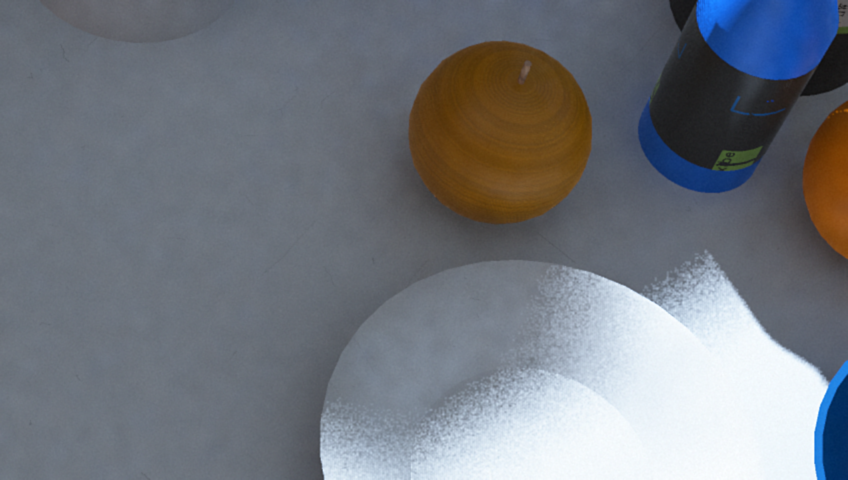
What's the depth to the surface at (504, 81) (centimeters)? Number only. 68.0
What's the depth of the surface at (818, 201) in this frame (centimeters)? Number only. 71.8
Estimate depth: the surface at (462, 461). Use centimeters. Number only. 66.0
In this picture, how far from the camera is the surface at (734, 449) (centimeters)? Number only. 66.7
What is the distance between the camera and the surface at (589, 452) (centimeters)? Number only. 67.2
depth of the surface at (748, 114)
Use centimeters. Number only. 70.7
Using depth, how far is the surface at (748, 114) from the surface at (734, 449) (centimeters)? Number only. 12.3
